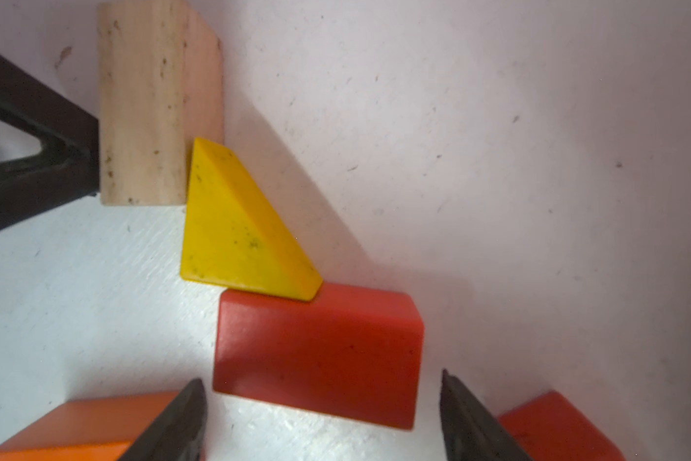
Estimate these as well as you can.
the yellow wedge seen at x=238, y=230 offset left or right (centimetres) ... 2.8 to the left
the red brick seen at x=319, y=352 up/down offset (gripper frame) (centimetres) ... 1.0 up
hand lateral shift for the red brick seen at x=319, y=352 (centimetres) ... 0.3 to the left
